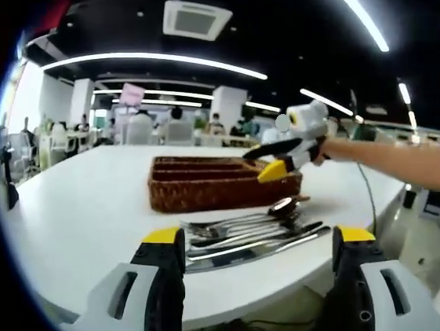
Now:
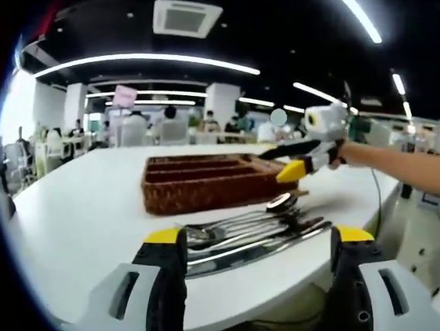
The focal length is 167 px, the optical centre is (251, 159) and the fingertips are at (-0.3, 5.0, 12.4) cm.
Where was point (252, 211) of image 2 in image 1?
[255, 213]
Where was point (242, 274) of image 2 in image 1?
[242, 272]
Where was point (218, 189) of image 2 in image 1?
[223, 190]
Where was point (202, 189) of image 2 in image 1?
[208, 189]
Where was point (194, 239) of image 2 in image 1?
[198, 236]
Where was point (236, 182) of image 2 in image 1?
[241, 185]
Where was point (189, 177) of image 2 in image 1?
[195, 177]
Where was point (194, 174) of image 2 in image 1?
[200, 175]
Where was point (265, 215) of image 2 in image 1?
[267, 217]
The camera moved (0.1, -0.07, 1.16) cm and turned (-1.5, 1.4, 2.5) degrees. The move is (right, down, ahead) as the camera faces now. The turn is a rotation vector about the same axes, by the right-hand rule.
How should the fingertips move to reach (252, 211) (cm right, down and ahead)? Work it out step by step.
In image 1: (255, 213)
Lens distortion: small
With the camera's turn undone = (255, 213) rotated by (1.5, -1.4, -2.5) degrees = (253, 208)
Parallax in y = 208 - 211 = -3 px, too small to triangulate
Estimated depth ~ 27.0 cm
Right of the camera ~ 0.2 cm
Down from the camera ~ 8.8 cm
From the fingertips = (right, down, depth) - fingertips = (0.2, 8.8, 27.0) - (-0.3, 5.0, 12.4) = (0.5, 3.8, 14.6) cm
Would closing now pinch that exact spot? no
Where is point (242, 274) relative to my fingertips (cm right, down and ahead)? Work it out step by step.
In image 1: (242, 272)
Lens distortion: too large to triangulate
Estimated depth ~ 13.4 cm
Right of the camera ~ -0.8 cm
Down from the camera ~ 11.2 cm
From the fingertips = (right, down, depth) - fingertips = (-0.8, 11.2, 13.4) - (-0.3, 5.0, 12.4) = (-0.5, 6.2, 1.0) cm
Would closing now pinch that exact spot? no
